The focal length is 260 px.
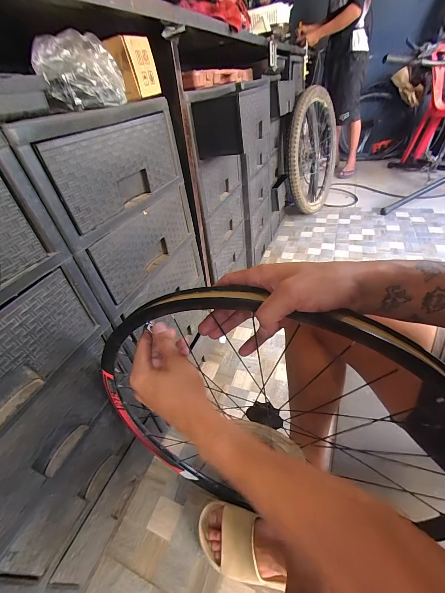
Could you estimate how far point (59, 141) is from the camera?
0.348m

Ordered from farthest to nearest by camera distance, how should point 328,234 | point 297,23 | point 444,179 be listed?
point 297,23 > point 444,179 > point 328,234

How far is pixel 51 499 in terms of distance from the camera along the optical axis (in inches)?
16.70

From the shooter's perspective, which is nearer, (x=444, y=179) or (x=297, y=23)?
(x=444, y=179)

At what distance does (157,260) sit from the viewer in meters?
0.611

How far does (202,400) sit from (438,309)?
0.846 ft

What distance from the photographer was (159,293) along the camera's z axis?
2.031ft

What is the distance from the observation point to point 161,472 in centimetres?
68.4

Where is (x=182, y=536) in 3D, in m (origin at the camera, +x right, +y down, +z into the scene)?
(-0.090, 0.542, 0.580)

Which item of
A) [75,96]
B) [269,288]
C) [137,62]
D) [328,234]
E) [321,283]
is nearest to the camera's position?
[321,283]

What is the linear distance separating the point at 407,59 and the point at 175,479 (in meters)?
1.861

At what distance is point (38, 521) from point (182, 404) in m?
0.369

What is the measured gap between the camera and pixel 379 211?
1.693m

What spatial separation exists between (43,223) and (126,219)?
0.521ft

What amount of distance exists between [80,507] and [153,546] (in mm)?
211

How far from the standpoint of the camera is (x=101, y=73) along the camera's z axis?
0.385m

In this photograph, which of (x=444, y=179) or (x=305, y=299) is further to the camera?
(x=444, y=179)

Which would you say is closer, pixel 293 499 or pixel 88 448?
pixel 293 499

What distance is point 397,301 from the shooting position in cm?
24.6

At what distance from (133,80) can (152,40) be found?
0.096 m

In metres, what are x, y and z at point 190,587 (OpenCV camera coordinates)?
(-0.064, 0.588, 0.519)

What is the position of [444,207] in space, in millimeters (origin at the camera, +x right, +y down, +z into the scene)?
(1424, -570, 1649)

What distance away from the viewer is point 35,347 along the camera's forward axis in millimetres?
355
